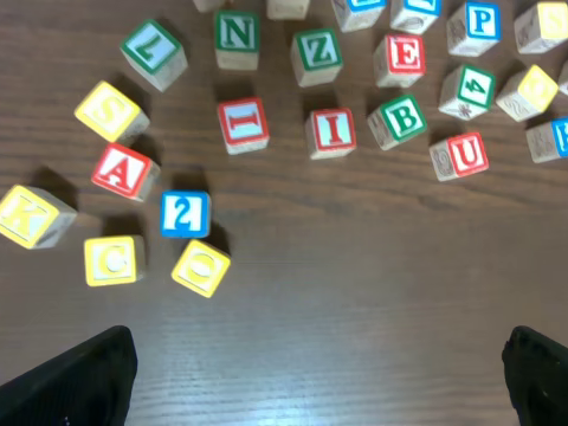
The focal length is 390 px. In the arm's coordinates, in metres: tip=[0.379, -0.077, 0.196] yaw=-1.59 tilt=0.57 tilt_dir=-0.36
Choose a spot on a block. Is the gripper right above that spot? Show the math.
Block: pixel (122, 173)
Where the gripper would land: (258, 277)
Error right in the picture ≈ -0.092 m
Error up in the picture ≈ 0.070 m
Picture right, in the arm's axes = (cos(yaw), sin(yaw)) = (cos(-1.59), sin(-1.59)) = (-0.019, -1.000)
Picture up, in the arm's axes = (-sin(yaw), cos(yaw)) = (1.000, -0.019)
Move = error right × picture right + error up × picture up = -0.092 × (-0.019, -1.000) + 0.070 × (1.000, -0.019) = (0.072, 0.091) m
Target = tip + move = (0.379, -0.077) + (0.072, 0.091) = (0.451, 0.014) m
Length of the move = √(0.072² + 0.091²) = 0.116 m
Lined up (within 0.02 m)? 0.116 ≥ 0.02, so no
